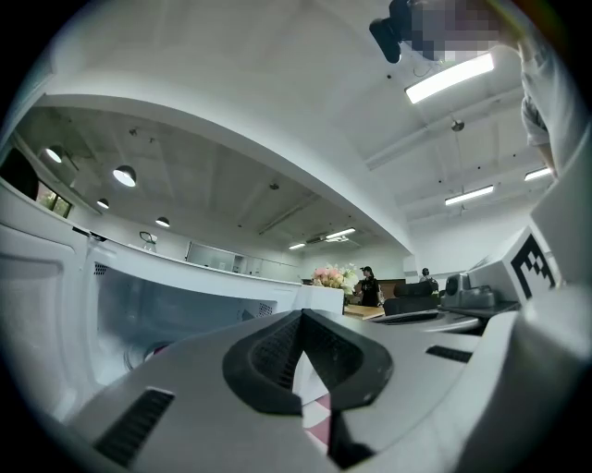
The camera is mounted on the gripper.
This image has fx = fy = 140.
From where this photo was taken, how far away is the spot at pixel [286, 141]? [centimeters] 130.3 centimeters
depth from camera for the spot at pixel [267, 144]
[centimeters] 116.5 centimeters
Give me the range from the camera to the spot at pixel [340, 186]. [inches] 67.3 inches
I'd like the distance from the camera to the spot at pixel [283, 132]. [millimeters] 1303 millimeters
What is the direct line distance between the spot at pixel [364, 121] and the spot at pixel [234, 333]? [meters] 2.506 meters
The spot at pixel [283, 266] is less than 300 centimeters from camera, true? no
